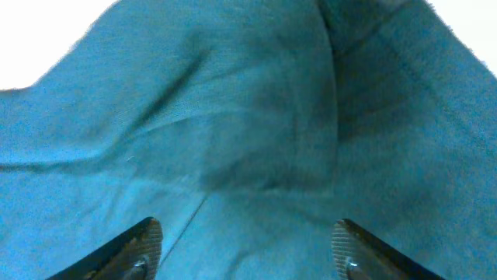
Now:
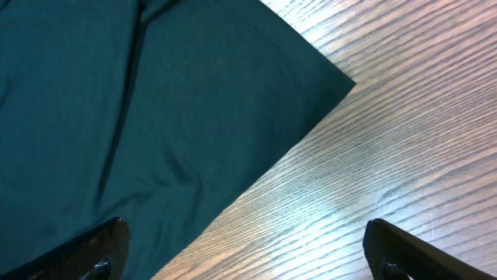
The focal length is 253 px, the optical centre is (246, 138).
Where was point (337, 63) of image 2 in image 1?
out of view
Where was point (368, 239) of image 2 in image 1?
on the gripper
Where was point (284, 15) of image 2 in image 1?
out of view
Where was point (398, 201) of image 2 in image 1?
out of view
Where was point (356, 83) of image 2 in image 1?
out of view
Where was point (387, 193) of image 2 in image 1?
out of view
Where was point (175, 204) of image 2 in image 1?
out of view
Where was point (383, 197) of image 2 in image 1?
out of view
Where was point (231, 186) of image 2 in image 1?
out of view
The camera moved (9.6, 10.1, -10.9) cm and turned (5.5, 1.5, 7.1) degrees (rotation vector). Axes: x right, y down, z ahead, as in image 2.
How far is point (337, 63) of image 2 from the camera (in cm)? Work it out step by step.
Match in image 1: out of view, so can't triangulate
Depth by eye ≈ 21.3 cm
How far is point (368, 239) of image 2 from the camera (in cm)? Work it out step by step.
Match in image 1: it moves with the camera, so can't triangulate
Depth by eye ≈ 9.3 cm
